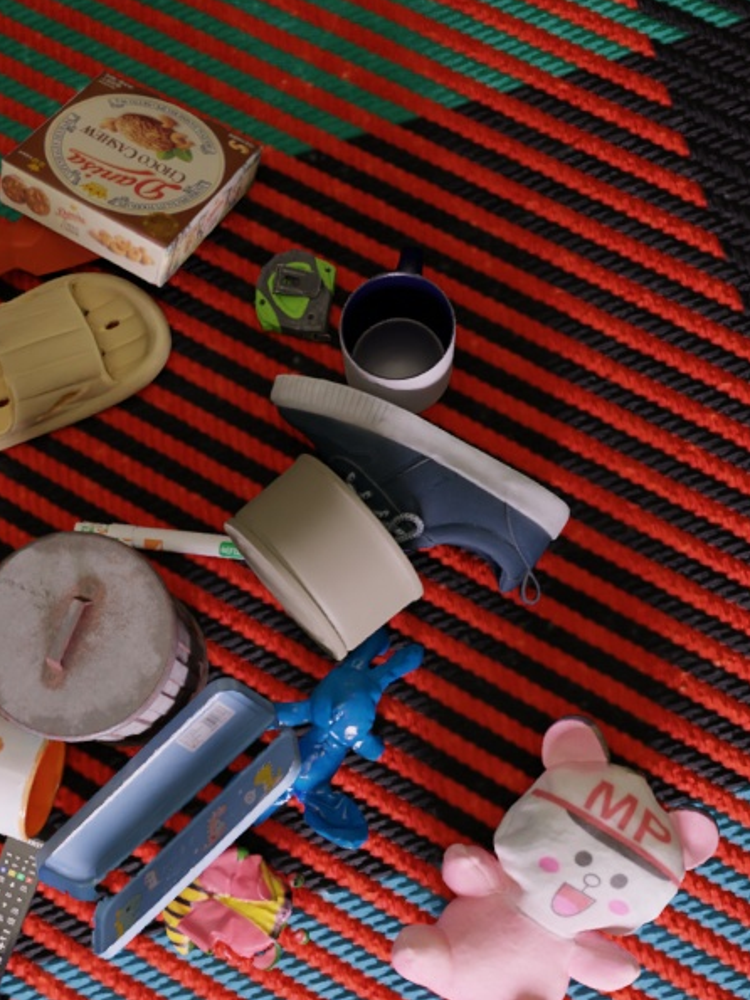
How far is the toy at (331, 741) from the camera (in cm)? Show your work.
Opposite edges: (384, 627), (319, 835)
Real span parallel to the image plane ≈ 15.2 cm
Apparent span = √((384 − 319)² + (835 − 627)²) = 218 px
Focal length ≈ 1540 px
Distance = focal length × real span ÷ apparent span = 1540 × 15.2 ÷ 218 = 107.4 cm
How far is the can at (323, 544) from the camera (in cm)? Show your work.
Opposite edges: (266, 486), (384, 624)
Real span parallel to the image plane ≈ 12.5 cm
Apparent span = √((384 − 266)² + (624 − 486)²) = 182 px
Distance = focal length × real span ÷ apparent span = 1540 × 12.5 ÷ 182 = 105.8 cm
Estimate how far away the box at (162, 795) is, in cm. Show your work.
Opposite edges: (68, 892), (273, 703)
Real span parallel to the image plane ≈ 18.9 cm
Apparent span = √((273 − 68)² + (892 − 703)²) = 279 px
Distance = focal length × real span ÷ apparent span = 1540 × 18.9 ÷ 279 = 104.3 cm
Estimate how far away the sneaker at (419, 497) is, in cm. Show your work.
Opposite edges: (270, 391), (549, 546)
Real span parallel to the image plane ≈ 22.5 cm
Apparent span = √((549 − 270)² + (546 − 391)²) = 319 px
Distance = focal length × real span ÷ apparent span = 1540 × 22.5 ÷ 319 = 108.6 cm
